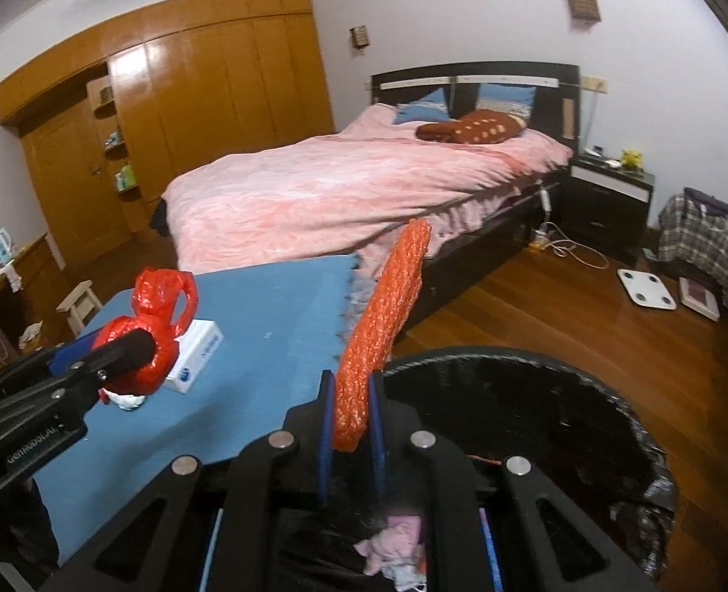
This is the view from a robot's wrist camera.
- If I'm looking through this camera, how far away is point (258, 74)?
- About 2.478 m
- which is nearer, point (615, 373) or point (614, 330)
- Point (615, 373)
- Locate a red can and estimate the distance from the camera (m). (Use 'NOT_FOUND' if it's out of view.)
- NOT_FOUND
